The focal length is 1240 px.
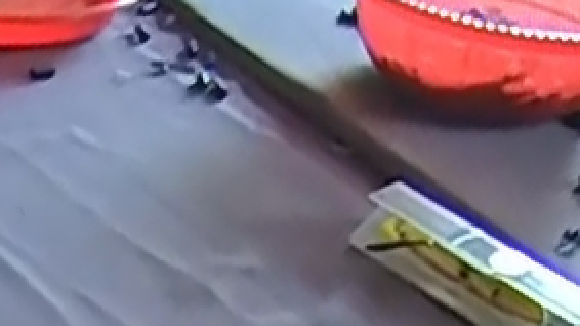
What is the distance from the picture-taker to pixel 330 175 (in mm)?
838

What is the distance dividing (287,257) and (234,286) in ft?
0.155

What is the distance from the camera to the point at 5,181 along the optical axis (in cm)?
76.6

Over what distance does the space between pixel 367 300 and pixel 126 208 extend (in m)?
0.159

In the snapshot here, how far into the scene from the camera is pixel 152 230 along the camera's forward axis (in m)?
0.731

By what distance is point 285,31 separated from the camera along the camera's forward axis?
1.043m

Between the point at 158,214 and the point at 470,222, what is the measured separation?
0.186 m

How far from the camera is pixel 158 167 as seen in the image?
0.807 meters

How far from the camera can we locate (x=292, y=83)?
94.3 cm

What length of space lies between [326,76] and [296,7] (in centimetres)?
17.1

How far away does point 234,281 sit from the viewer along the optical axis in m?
0.694

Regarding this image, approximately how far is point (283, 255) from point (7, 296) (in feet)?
0.538

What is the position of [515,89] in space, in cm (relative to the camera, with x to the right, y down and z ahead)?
(16.2, -5.3, 90.0)

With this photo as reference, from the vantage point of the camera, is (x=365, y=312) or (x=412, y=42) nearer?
(x=365, y=312)

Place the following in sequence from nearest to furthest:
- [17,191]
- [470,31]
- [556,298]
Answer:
[556,298]
[17,191]
[470,31]

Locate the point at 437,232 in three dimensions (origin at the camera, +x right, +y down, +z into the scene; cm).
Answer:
(8.6, 4.1, 73.0)

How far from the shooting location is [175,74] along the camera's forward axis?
961 millimetres

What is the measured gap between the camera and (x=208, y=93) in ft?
3.075

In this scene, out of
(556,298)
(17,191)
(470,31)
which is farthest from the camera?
(470,31)

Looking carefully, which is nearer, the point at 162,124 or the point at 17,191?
the point at 17,191

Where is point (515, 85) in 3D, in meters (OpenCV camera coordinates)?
(0.161, -0.056, 0.899)

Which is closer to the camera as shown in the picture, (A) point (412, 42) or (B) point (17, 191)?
(B) point (17, 191)

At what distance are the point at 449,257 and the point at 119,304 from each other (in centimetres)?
19.2
